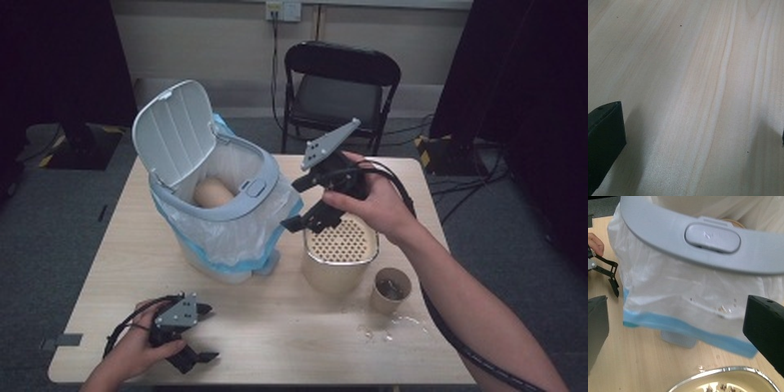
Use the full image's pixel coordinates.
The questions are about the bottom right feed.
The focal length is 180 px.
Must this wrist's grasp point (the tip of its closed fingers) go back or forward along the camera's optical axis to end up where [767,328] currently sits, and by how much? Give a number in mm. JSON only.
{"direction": "back", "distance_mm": 25}

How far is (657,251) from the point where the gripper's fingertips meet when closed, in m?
0.050

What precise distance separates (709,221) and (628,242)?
0.234 feet

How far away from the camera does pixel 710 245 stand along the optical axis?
133 millimetres

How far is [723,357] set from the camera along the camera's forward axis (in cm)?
34.3

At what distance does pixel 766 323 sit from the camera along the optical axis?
0.287ft

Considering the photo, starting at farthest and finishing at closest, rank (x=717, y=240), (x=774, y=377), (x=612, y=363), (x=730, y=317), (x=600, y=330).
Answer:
1. (x=774, y=377)
2. (x=612, y=363)
3. (x=730, y=317)
4. (x=717, y=240)
5. (x=600, y=330)

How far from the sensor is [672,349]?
1.100 feet

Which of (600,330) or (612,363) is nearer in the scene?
(600,330)

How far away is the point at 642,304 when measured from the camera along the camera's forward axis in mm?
177

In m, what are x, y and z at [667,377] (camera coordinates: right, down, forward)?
(-0.033, 0.147, 0.312)

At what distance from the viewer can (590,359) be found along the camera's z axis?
72 mm

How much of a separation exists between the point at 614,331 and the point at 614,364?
61 mm

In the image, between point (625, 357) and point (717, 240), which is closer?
point (717, 240)

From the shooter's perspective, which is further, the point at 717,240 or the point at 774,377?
the point at 774,377

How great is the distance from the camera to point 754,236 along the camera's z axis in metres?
0.141

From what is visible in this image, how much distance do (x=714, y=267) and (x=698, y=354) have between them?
24.5 centimetres

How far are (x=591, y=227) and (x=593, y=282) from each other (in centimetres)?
18.4

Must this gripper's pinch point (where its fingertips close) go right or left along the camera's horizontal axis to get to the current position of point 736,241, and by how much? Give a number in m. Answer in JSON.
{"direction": "right", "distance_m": 0.044}

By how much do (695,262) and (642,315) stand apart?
0.305ft

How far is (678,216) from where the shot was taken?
141 mm

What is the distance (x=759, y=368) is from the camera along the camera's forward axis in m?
0.344

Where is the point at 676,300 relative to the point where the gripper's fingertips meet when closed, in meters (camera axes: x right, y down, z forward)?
(-0.002, 0.000, 0.060)

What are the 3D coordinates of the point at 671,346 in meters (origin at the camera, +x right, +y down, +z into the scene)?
(-0.029, 0.100, 0.337)

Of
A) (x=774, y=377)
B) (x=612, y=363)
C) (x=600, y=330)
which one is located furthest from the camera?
(x=774, y=377)

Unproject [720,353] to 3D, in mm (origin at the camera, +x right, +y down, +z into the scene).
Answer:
(64, 111, 346)

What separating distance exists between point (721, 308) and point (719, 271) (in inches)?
1.36
